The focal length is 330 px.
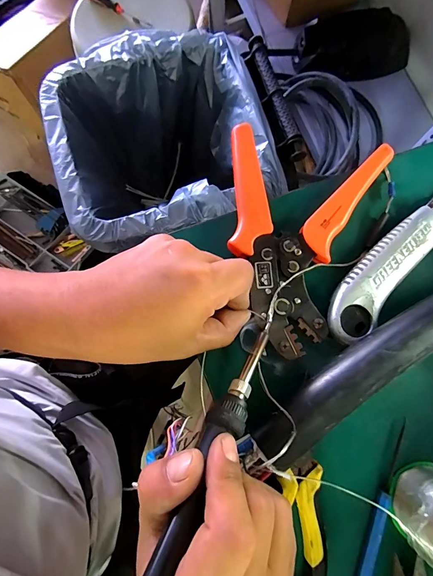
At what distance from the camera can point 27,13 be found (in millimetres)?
1003

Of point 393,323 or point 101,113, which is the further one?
point 101,113

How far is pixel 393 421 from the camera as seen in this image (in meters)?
0.246

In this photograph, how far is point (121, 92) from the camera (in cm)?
70.6

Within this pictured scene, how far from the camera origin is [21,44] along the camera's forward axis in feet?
3.228

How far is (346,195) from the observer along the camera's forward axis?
0.263 meters

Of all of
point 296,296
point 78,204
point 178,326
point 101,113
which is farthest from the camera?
point 101,113

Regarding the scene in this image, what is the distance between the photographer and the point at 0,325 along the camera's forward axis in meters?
0.189

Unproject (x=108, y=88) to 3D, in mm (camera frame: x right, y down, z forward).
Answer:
(-224, -412, 690)

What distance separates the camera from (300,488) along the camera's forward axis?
0.220 m

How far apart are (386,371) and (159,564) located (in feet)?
0.533

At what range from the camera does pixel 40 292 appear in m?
0.193

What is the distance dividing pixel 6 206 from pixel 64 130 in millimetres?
484

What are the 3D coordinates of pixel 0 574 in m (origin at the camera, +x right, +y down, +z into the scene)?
(-0.144, 0.190, 0.216)

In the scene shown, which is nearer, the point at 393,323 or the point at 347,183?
the point at 393,323

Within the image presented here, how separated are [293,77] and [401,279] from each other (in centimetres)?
108.6

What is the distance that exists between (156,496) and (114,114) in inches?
30.95

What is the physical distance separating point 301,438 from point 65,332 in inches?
6.10

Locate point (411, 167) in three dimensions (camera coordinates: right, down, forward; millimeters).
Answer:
(169, -105, 294)

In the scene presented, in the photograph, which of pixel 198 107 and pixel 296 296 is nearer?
pixel 296 296

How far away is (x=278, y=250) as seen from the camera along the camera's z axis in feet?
0.833

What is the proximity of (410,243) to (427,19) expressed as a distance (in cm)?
123.6

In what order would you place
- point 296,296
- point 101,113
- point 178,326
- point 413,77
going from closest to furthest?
1. point 178,326
2. point 296,296
3. point 101,113
4. point 413,77
